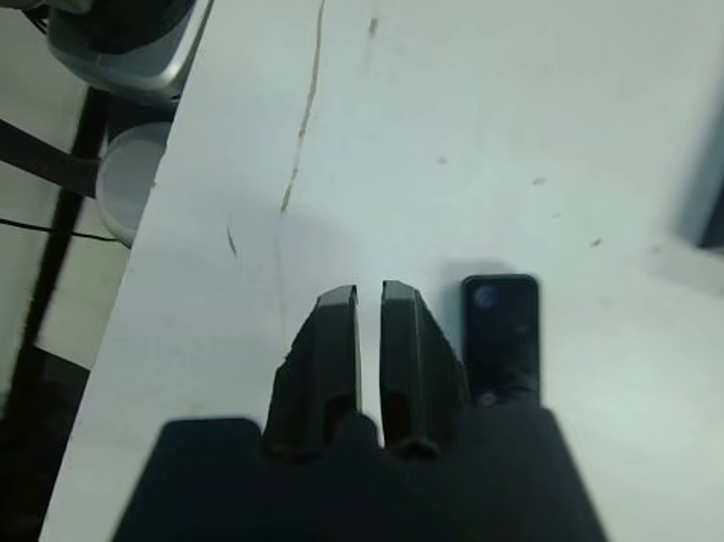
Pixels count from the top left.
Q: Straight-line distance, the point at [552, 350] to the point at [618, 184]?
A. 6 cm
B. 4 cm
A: A
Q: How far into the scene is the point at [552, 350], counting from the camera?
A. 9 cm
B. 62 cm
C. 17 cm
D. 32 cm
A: C
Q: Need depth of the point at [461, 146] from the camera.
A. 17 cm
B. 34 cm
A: A
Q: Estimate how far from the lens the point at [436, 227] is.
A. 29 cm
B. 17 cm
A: B
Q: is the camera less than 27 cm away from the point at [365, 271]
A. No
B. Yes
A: B
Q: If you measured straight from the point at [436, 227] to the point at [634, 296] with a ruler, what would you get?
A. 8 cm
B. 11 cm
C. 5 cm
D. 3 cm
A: A
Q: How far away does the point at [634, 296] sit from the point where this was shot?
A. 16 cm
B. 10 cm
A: A
